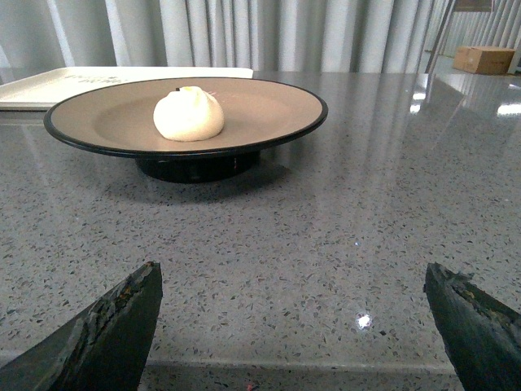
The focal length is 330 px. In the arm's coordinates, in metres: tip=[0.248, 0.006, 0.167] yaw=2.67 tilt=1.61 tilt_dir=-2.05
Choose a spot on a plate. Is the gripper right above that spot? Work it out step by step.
Plate: at (107, 120)
Going straight down, the gripper lands at: (284, 370)
Error right in the picture ≈ -0.145 m
Error up in the picture ≈ 0.209 m
Picture right, in the arm's axes = (cos(yaw), sin(yaw)) = (cos(2.67), sin(2.67)) = (-0.891, 0.454)
Picture up, in the arm's axes = (-sin(yaw), cos(yaw)) = (-0.454, -0.891)
Move = error right · picture right + error up · picture up = -0.145 · (-0.891, 0.454) + 0.209 · (-0.454, -0.891) = (0.034, -0.252) m
New position = tip + move = (0.248, 0.006) + (0.034, -0.252) = (0.282, -0.246) m
Length of the move = √(0.034² + (-0.252)²) = 0.254 m
Lined up (within 0.02 m)? 0.254 ≥ 0.02, so no
